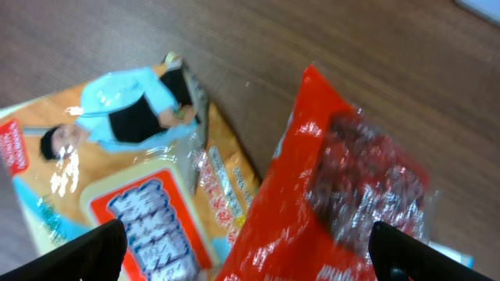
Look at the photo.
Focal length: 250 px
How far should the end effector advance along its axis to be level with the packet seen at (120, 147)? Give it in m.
0.04

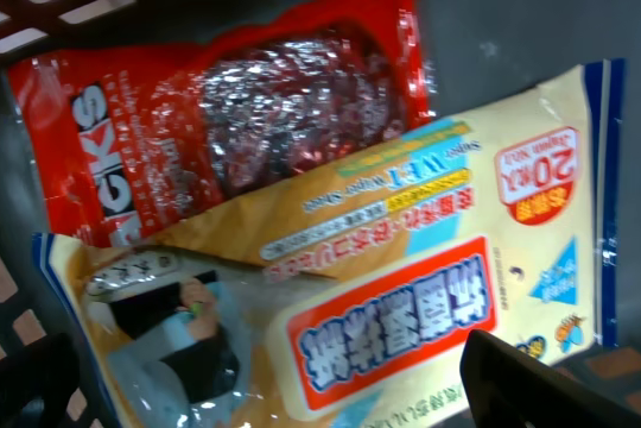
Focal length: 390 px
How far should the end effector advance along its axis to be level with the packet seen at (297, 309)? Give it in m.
0.03

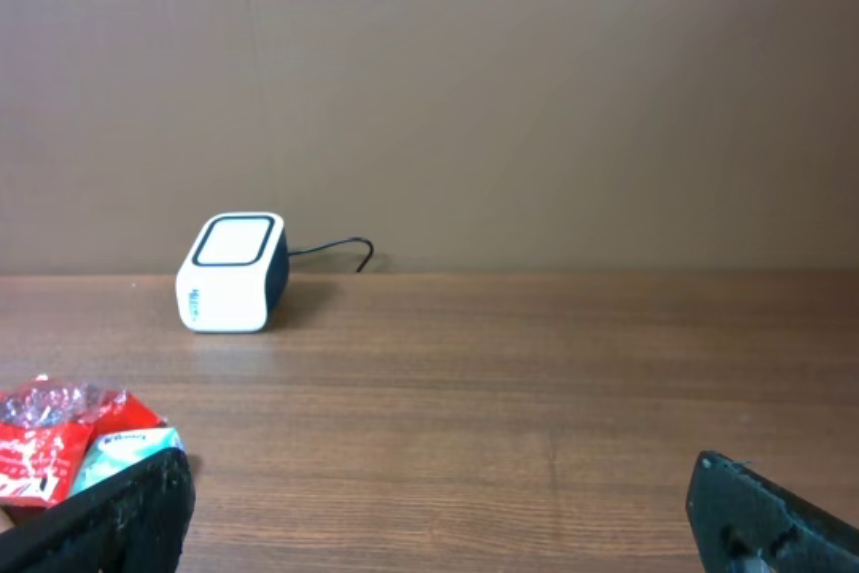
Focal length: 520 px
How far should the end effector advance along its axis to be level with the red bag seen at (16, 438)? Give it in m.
0.16

